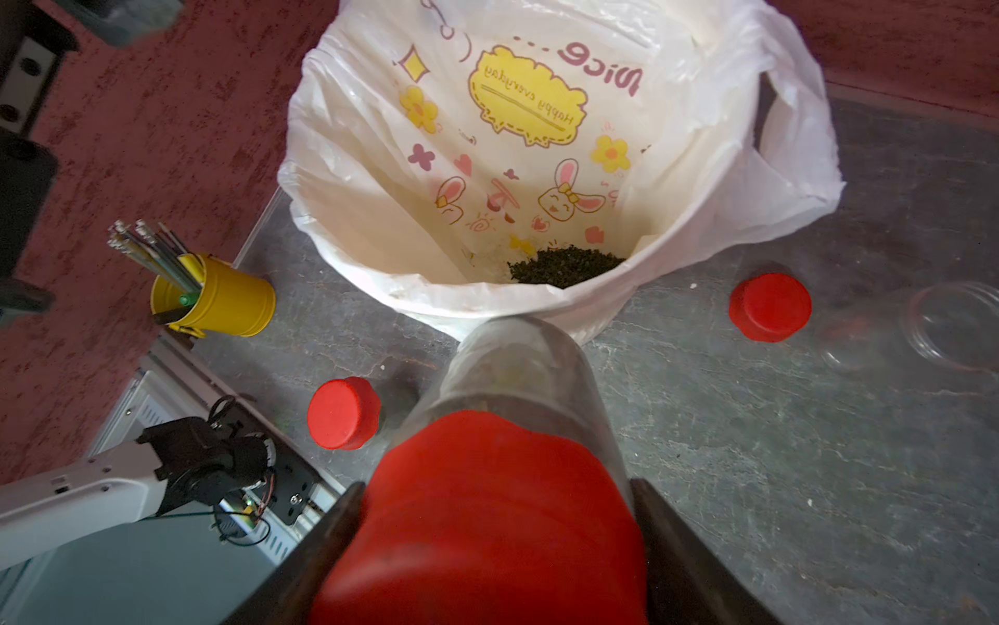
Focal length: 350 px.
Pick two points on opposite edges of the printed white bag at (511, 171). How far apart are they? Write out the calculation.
Physical size: about 31.8 cm
Opposite edges: (280, 171), (838, 171)
Apparent size = 838 - 280 = 558 px
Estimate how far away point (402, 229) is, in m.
0.278
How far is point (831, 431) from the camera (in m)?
0.364
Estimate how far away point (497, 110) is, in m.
0.317
